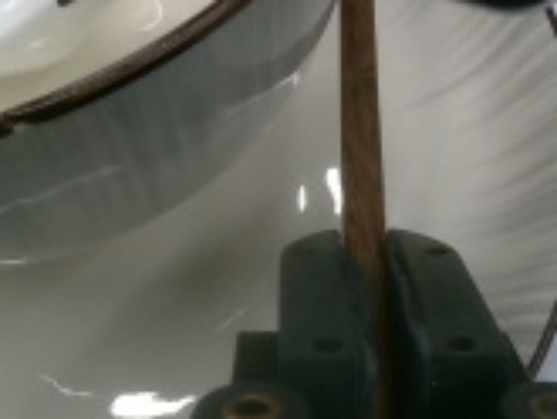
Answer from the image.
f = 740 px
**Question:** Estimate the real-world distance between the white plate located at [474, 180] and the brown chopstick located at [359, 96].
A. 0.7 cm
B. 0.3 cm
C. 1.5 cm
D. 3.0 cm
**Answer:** D

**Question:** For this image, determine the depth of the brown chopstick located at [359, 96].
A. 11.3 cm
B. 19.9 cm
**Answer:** A

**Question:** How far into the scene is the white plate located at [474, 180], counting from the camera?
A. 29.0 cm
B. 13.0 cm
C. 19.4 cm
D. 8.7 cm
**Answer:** B

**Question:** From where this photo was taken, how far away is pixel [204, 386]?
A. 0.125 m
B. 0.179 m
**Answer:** A

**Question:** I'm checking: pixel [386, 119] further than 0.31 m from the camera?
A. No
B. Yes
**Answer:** A

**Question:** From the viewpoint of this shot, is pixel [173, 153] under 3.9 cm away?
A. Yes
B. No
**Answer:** B

